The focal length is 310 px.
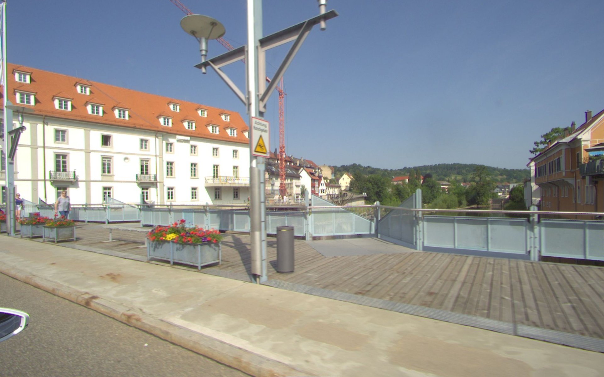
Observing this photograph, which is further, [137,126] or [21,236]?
[137,126]

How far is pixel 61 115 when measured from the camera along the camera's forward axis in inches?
1393

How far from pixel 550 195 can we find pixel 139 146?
2532 inches

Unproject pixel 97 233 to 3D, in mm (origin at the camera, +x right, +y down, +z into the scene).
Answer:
(-7756, 1423, 11680)

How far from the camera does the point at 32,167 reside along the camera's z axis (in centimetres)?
3368

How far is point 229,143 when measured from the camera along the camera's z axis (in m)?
52.1

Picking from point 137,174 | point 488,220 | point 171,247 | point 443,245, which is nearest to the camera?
point 171,247

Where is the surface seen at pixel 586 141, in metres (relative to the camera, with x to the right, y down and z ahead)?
(31.46, -5.65, 34.25)

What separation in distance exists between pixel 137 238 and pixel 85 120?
34.9m

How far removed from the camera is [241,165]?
53.8 metres

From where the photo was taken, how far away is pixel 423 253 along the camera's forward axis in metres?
7.36

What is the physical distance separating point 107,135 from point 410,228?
152 ft

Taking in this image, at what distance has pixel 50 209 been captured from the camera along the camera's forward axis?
20.1 metres

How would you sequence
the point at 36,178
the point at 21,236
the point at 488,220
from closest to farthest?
1. the point at 488,220
2. the point at 21,236
3. the point at 36,178

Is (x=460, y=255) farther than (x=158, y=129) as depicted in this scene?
No

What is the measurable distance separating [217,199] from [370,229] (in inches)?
1718

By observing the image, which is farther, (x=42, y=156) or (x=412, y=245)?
(x=42, y=156)

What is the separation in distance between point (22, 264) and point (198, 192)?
4276cm

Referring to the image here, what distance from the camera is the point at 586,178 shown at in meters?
33.7

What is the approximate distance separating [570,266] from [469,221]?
1.87 metres

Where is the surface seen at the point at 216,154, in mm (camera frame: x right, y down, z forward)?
(-14119, -6406, 51049)

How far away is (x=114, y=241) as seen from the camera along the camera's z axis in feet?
31.6

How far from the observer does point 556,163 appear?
1605 inches
